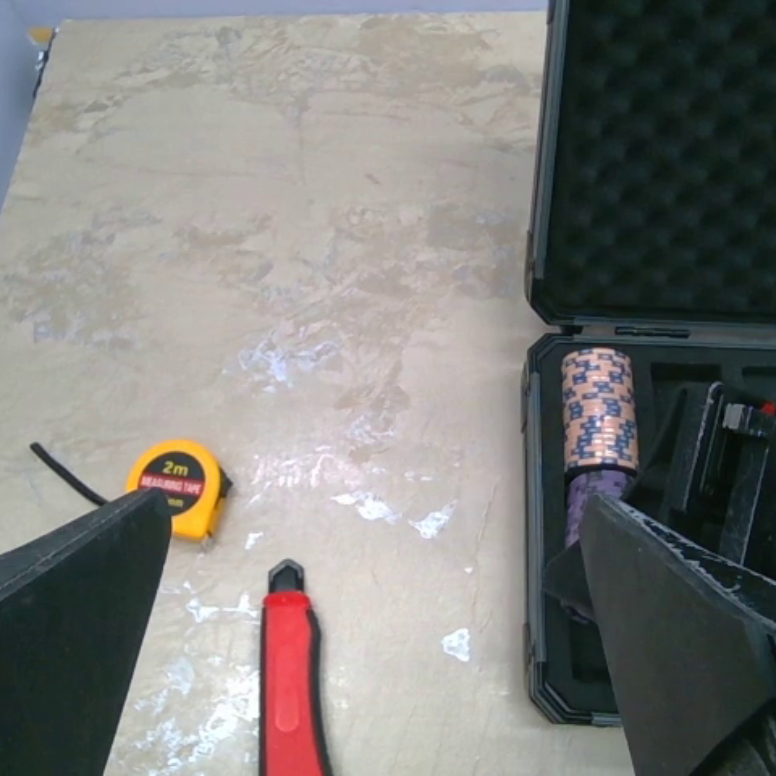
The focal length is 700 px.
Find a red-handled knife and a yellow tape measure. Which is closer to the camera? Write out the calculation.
Red-handled knife: pixel (291, 707), depth ≈ 36.0 cm
Yellow tape measure: pixel (178, 469), depth ≈ 41.5 cm
Compare the depths: 36.0 < 41.5
Closer to the camera: red-handled knife
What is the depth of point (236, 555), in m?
0.414
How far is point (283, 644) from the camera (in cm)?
37.5
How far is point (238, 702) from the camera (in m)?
0.380
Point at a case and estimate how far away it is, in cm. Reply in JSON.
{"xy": [754, 120], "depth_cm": 38.4}
